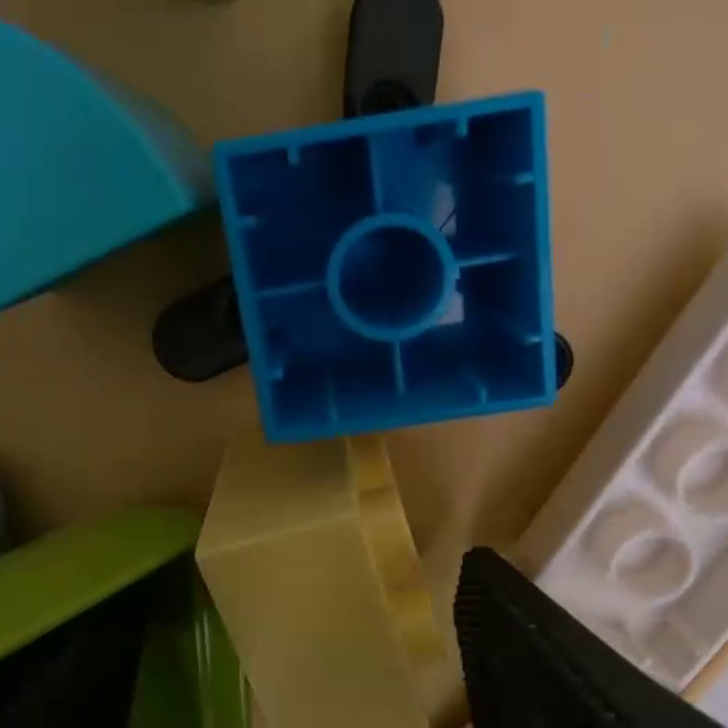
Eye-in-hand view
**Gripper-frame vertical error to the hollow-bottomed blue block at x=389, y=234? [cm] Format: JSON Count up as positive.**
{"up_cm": 5.7}

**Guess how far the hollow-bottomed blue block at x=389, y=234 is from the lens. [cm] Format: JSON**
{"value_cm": 6.6}

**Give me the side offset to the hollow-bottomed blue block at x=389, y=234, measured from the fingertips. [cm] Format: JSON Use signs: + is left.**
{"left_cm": -0.9}

